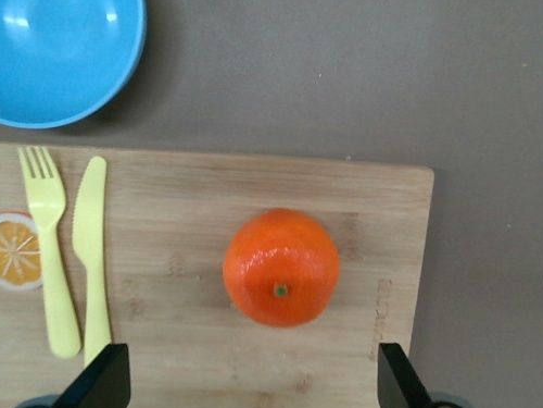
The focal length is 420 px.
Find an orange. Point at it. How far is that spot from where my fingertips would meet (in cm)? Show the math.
Where the fingertips would meet: at (255, 352), depth ≈ 16.4 cm
Orange: at (281, 264), depth ≈ 25.2 cm
Forward = object depth − fingertip depth = 25.2 − 16.4 = 8.8 cm
Right of the fingertips ≈ 1.0 cm
Down from the fingertips ≈ -1.9 cm
Total distance = √(forward² + right² + down²) = √(8.8² + 1.0² + (-1.9)²) = 9.1 cm
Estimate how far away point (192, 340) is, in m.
0.32
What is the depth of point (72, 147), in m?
0.29
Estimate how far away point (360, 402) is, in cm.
33.4
